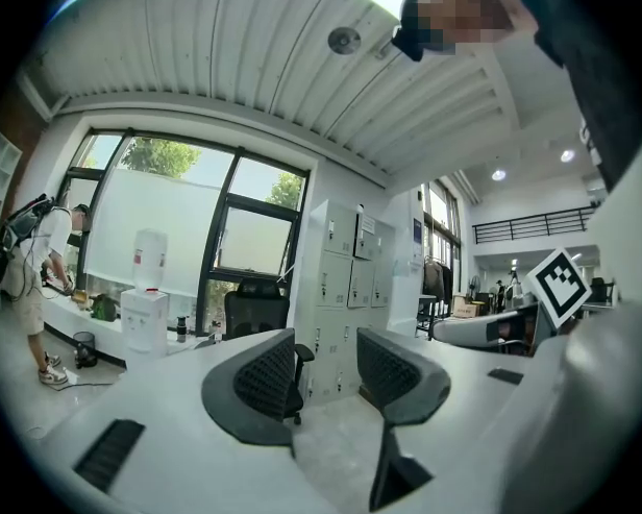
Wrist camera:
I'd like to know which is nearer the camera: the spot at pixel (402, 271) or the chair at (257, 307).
the chair at (257, 307)
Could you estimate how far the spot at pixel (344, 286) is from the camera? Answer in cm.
131.1 cm
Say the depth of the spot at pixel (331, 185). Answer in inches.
72.5 in
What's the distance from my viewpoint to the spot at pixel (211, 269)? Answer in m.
1.430 m
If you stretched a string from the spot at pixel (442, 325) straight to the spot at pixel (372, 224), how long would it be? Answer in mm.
1444 mm
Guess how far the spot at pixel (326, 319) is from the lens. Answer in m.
1.219 m
